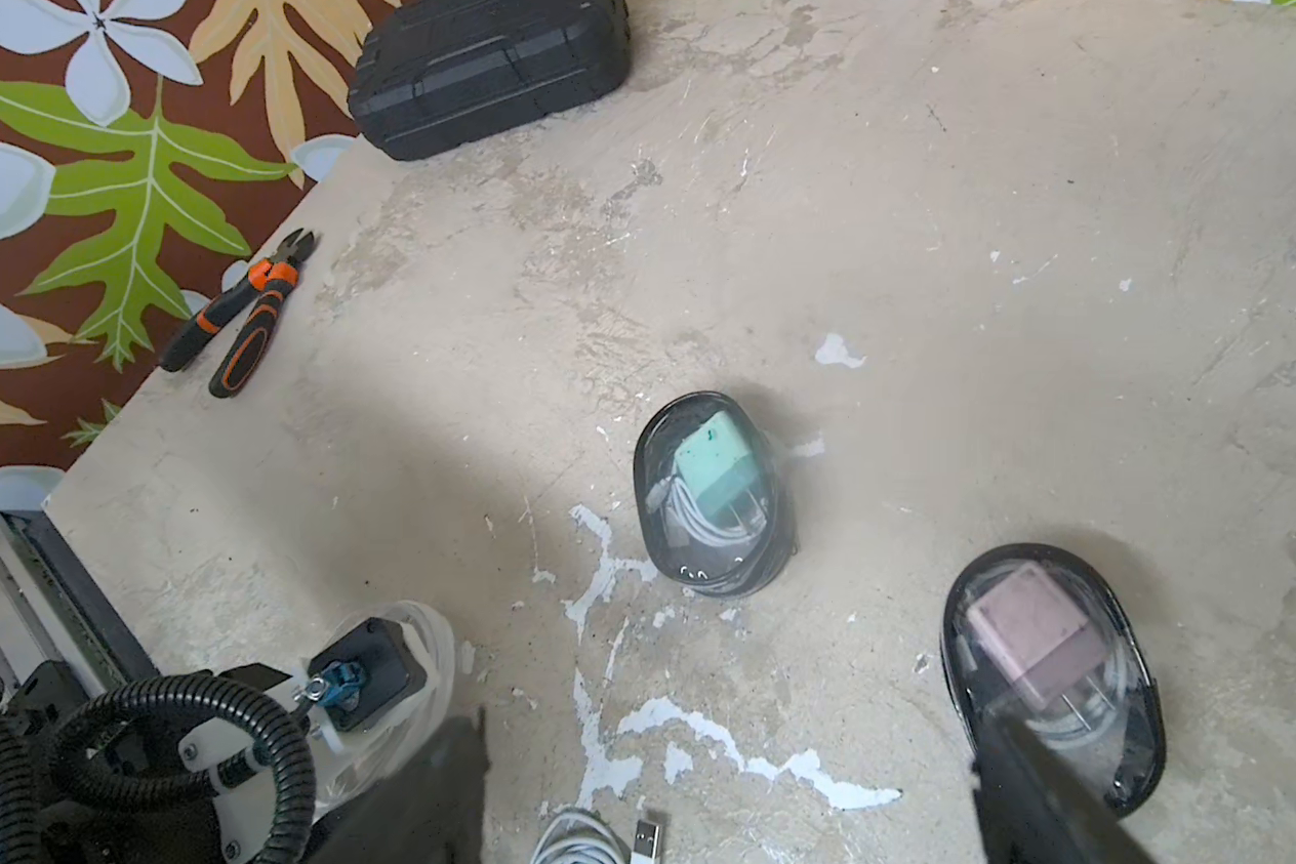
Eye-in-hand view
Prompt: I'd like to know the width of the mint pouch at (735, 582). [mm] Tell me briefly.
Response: 81 mm wide.

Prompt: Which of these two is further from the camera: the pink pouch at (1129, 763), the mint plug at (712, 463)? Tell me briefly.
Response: Looks like the mint plug.

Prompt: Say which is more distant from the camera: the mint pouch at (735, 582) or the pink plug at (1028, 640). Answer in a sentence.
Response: The mint pouch is further away.

